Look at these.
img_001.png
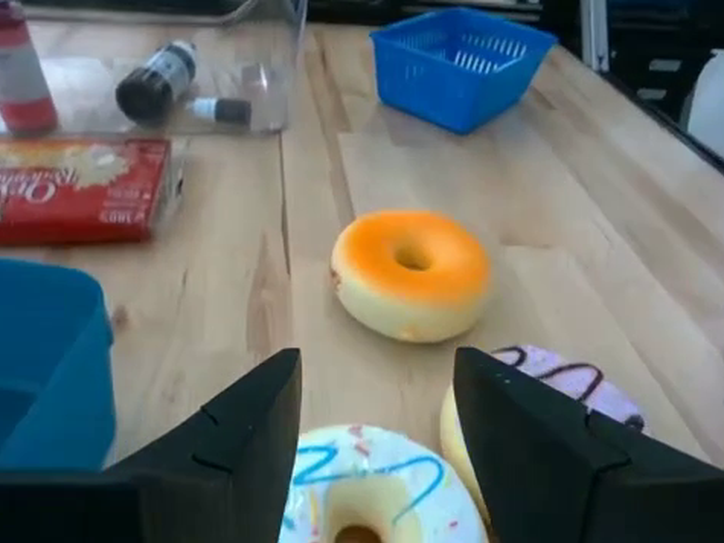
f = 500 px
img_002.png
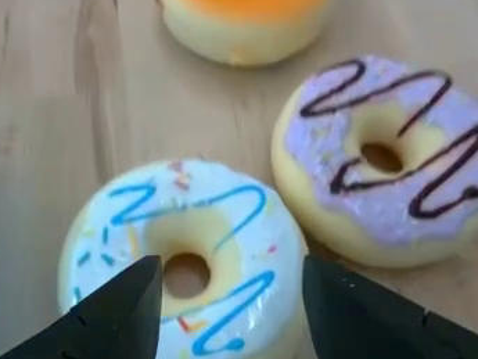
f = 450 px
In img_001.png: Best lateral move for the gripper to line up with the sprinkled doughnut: right.
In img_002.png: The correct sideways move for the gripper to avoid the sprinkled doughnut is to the left.
